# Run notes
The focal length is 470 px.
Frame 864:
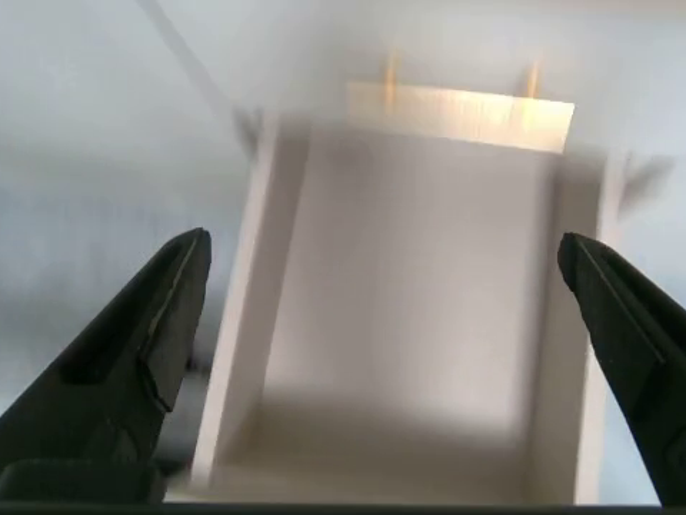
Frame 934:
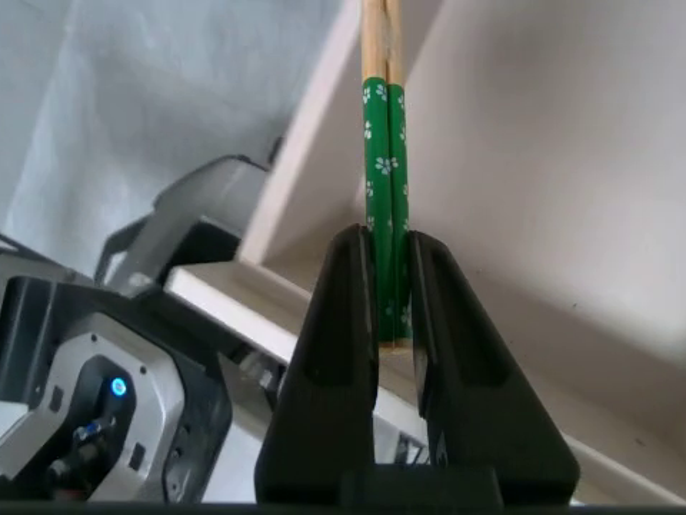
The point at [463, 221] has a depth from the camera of 42.2 centimeters.
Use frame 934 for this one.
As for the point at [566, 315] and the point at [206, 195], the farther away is the point at [206, 195].
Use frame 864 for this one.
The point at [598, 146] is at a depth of 35.2 centimeters.
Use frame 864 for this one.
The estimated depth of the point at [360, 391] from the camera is 57.4 centimeters.
